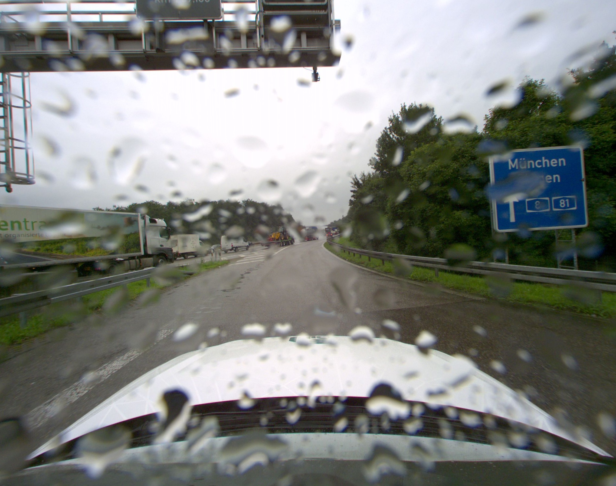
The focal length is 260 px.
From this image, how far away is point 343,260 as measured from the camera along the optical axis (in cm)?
1698

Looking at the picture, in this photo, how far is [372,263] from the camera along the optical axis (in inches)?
523

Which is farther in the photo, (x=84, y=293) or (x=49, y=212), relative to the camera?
(x=49, y=212)

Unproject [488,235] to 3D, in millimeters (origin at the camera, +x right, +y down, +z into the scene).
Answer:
(8494, -357, 12359)

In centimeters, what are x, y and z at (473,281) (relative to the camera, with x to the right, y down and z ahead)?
(459, 104, 732)

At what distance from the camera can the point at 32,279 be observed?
20.8ft

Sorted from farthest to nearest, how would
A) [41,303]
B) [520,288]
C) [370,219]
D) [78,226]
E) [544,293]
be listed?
[370,219] → [78,226] → [520,288] → [544,293] → [41,303]

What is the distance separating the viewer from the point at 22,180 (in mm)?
6913

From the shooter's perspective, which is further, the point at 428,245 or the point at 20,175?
the point at 428,245

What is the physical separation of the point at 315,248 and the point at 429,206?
2085 centimetres

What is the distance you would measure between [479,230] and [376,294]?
8.28 metres

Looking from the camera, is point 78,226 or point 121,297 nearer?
point 121,297

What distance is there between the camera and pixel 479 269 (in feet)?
21.6

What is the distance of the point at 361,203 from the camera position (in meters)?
30.5

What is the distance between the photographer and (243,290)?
8.19 meters

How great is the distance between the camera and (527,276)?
18.1 ft

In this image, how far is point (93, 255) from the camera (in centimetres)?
1484

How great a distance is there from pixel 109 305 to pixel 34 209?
10.2m

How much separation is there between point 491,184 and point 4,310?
1102 centimetres

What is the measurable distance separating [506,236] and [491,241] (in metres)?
0.69

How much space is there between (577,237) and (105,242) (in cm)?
2375

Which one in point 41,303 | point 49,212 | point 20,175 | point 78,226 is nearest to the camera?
point 41,303

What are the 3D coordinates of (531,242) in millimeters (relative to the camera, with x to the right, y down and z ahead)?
(9162, -33, 10774)
